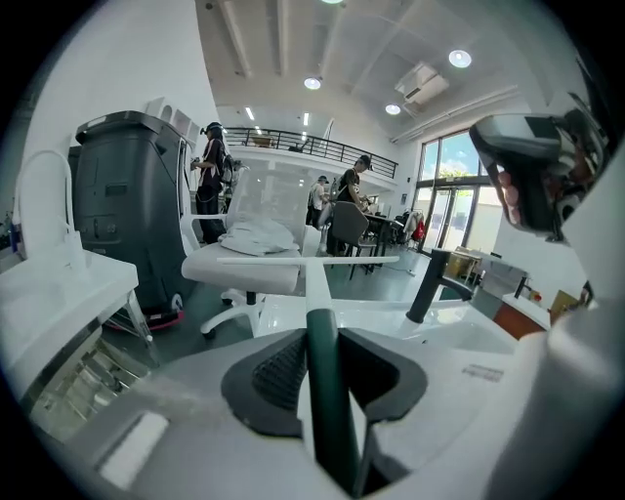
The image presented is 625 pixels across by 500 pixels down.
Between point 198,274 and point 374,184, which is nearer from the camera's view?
point 198,274

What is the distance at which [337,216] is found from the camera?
4.944ft

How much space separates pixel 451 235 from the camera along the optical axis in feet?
10.77

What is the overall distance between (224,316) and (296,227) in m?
0.58

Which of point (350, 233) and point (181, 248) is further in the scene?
point (350, 233)

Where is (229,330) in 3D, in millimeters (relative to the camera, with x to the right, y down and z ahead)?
(-455, 409, 654)

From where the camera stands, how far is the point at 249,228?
2.140 feet

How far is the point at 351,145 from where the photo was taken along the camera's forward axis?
487.0 centimetres

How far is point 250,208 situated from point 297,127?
6185 mm

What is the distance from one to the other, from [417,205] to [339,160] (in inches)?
129.35

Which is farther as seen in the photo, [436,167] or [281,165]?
[281,165]

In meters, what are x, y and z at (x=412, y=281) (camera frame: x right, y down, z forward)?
(1.385, 0.417, 1.875)

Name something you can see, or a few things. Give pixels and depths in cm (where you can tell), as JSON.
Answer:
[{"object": "dark green handle", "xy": [326, 404]}, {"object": "white sink counter", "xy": [381, 316], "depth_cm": 29.6}, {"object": "faucet", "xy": [428, 285], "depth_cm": 27.2}, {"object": "thin white blade", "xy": [308, 259]}]

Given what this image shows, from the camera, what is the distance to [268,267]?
0.50m

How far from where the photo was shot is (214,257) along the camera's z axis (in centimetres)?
48.8

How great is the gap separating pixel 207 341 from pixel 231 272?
0.46 metres

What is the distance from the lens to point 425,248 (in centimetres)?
416.1

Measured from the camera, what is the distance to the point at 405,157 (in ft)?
15.19
